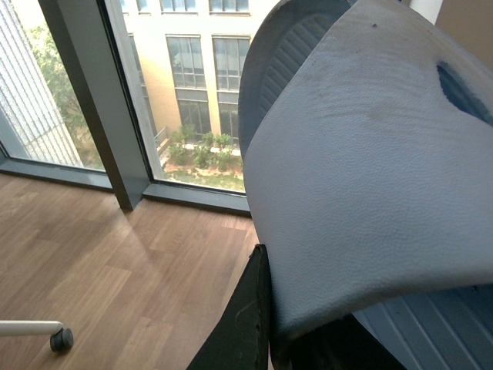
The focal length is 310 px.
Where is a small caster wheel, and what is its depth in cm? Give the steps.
Pixel: (60, 341)
Opposite edges: (59, 331), (64, 350)
Size in pixels = √((64 − 59)² + (350 − 331)²) = 20 px
True size ≈ 4.7 cm
Depth = focal length × true size / size in pixels = 310 × 4.7 / 20 = 72.8 cm
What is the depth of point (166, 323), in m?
0.820
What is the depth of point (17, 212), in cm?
123.2
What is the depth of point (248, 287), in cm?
7.4
